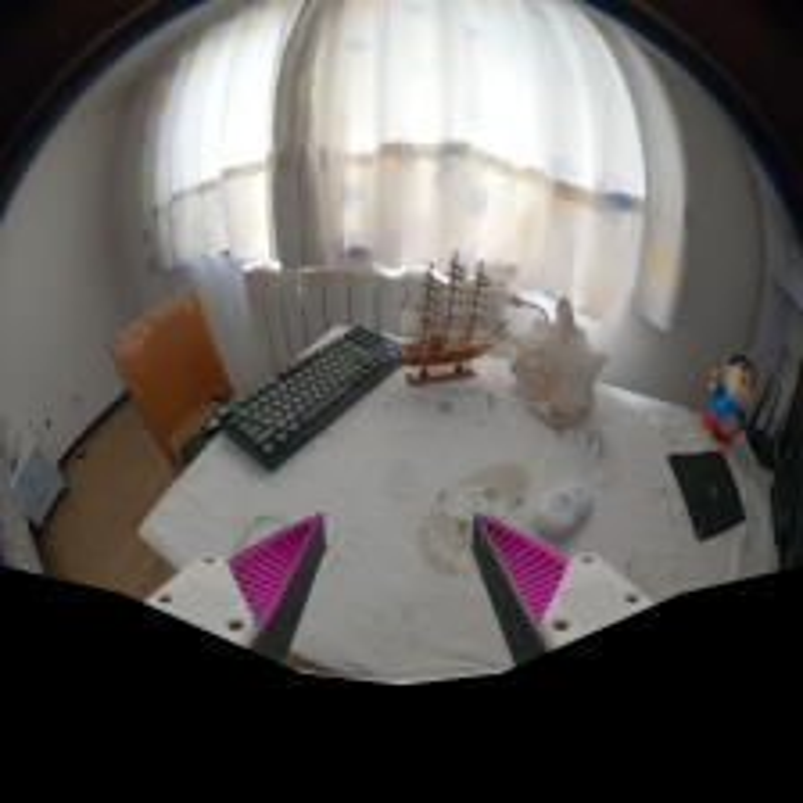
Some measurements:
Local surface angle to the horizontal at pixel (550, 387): 76°
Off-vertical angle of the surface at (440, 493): 90°
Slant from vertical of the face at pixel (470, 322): 4°
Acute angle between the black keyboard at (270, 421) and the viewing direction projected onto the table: 31°
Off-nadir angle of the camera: 51°
